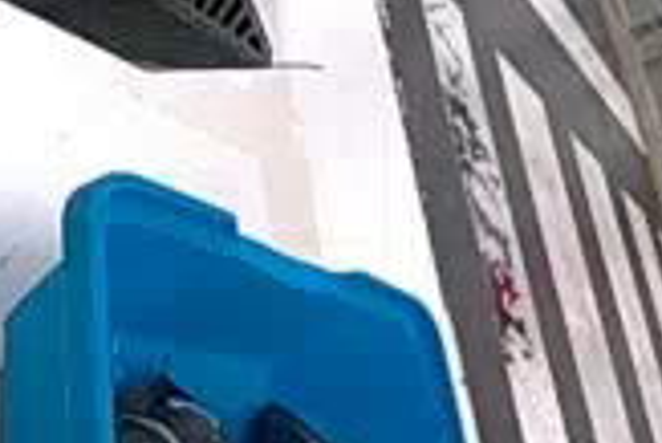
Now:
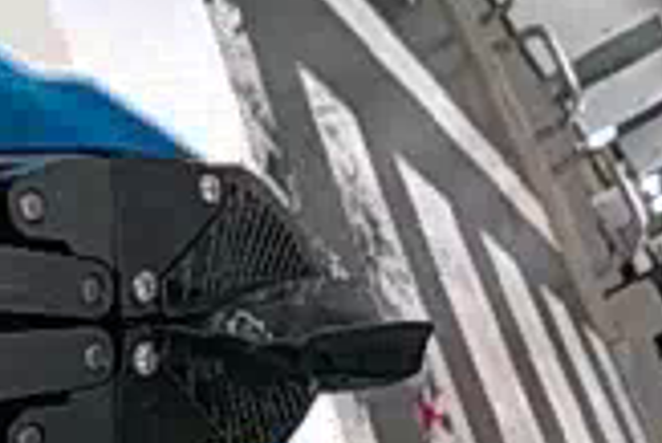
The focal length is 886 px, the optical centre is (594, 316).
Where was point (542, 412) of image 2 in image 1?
[608, 316]
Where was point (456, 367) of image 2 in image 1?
[533, 269]
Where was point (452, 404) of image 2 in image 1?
[527, 307]
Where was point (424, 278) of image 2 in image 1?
[512, 178]
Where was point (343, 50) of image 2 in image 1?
out of view
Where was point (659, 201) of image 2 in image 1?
out of view
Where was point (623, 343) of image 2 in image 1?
out of view
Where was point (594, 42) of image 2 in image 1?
out of view
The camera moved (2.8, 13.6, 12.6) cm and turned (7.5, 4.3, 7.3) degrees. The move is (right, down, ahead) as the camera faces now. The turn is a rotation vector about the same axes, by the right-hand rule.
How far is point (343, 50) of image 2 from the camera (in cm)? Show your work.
Same point in image 1: out of view, so can't triangulate
Estimated depth ≈ 398.9 cm
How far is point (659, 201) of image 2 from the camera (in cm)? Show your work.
Same point in image 1: out of view, so can't triangulate
Estimated depth ≈ 839.5 cm
